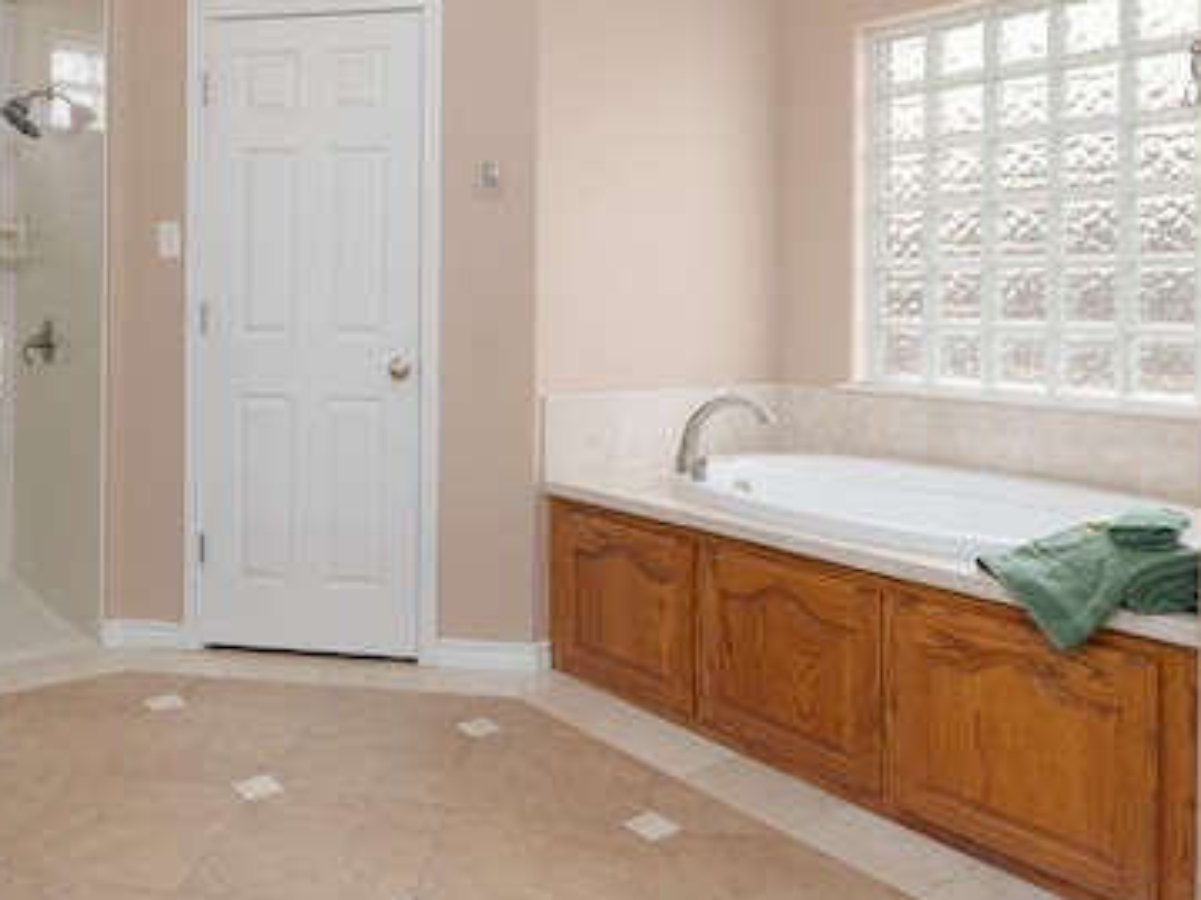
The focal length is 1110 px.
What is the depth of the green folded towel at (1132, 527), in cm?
201.6
